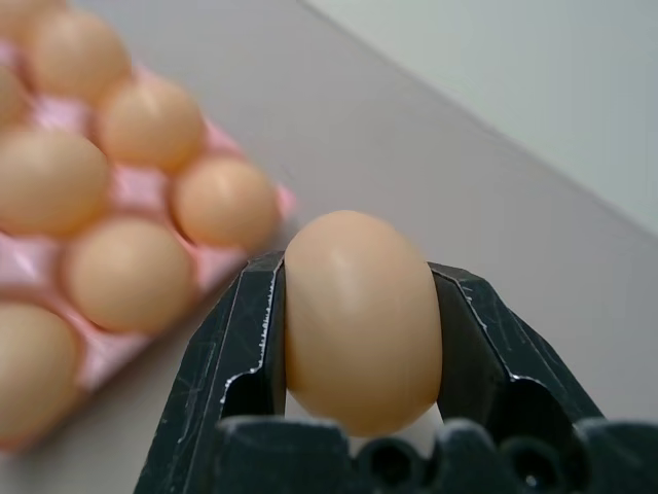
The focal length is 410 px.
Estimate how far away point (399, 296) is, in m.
0.08
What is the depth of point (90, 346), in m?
0.13
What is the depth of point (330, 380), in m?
0.07
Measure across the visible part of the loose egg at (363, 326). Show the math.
Physical span ~ 4.5 cm
Opposite edges: (363, 214), (363, 436)
Span in the image = 436 - 214 = 222 px
